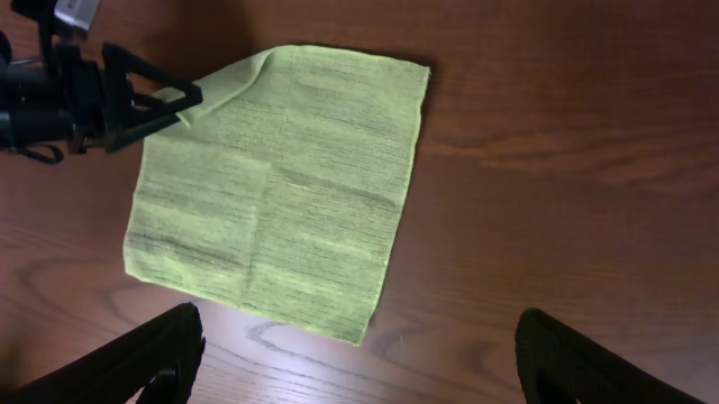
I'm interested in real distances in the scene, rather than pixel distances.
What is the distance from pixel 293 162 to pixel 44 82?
0.215m

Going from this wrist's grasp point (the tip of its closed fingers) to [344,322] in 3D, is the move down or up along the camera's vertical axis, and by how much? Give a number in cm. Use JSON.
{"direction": "down", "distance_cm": 9.8}

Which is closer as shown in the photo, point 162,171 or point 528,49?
point 528,49

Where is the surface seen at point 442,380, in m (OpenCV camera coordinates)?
(0.091, 0.192, 0.385)

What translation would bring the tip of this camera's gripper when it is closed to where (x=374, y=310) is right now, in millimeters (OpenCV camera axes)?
(20, 84, 298)

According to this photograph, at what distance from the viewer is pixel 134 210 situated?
42.5cm

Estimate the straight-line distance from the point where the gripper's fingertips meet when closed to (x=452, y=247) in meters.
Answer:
0.304

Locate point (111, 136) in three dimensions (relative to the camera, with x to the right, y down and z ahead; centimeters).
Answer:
(-19.2, -5.0, 28.3)

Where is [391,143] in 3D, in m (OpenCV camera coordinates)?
(0.037, -0.060, 0.386)

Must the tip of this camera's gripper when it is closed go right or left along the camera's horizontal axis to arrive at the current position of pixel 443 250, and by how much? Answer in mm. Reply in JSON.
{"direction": "right", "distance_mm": 91}

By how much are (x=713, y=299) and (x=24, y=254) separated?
0.763m

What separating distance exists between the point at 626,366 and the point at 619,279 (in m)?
0.369

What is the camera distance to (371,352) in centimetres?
39.4

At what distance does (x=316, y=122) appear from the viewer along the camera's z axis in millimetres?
396

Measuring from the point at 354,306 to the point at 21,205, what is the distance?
0.426 meters

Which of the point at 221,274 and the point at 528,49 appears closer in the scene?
the point at 528,49

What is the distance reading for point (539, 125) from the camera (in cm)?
36.8

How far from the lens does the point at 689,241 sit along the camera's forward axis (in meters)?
0.353

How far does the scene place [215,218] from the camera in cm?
41.2

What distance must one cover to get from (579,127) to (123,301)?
54.2 centimetres

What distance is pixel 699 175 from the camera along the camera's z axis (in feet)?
1.151

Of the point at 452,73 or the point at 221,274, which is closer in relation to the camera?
the point at 452,73

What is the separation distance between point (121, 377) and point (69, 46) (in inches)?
12.83

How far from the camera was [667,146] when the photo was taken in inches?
13.93

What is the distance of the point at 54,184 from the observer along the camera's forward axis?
438 mm
